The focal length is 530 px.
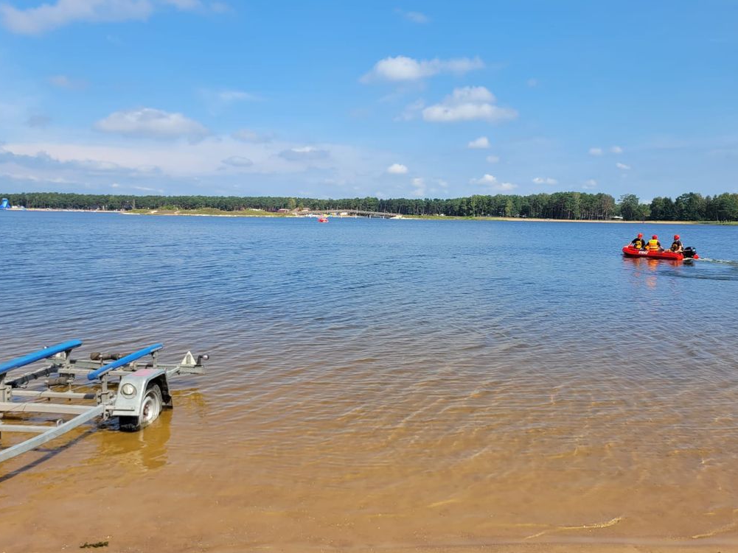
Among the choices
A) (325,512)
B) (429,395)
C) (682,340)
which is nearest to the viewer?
(325,512)

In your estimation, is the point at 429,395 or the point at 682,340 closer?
the point at 429,395

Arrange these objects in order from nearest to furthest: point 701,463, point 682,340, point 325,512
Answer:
point 325,512 → point 701,463 → point 682,340

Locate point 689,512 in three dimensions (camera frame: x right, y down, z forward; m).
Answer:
(3.61, 2.67, 5.91)

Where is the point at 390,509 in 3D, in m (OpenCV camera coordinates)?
(0.24, 2.59, 5.85)

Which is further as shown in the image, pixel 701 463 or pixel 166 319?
pixel 166 319

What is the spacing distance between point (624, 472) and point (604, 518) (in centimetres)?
136

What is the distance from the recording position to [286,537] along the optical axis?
17.3 ft

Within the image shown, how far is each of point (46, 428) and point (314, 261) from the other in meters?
35.5

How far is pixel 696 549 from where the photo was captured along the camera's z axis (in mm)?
5184

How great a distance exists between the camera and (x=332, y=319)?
16.9 metres

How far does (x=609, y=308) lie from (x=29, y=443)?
773 inches

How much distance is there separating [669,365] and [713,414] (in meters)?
3.31

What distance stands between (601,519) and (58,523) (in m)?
5.75

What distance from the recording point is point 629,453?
7.46 m

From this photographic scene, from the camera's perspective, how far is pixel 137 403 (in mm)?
7735

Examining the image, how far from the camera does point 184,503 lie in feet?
19.4

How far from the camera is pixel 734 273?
114 feet

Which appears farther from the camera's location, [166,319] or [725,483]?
[166,319]

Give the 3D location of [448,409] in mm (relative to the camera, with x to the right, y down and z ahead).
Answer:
(1376, 2297, 9114)

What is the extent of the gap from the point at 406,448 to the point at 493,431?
1.53m

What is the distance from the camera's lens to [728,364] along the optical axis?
484 inches

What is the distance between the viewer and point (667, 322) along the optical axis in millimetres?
17610
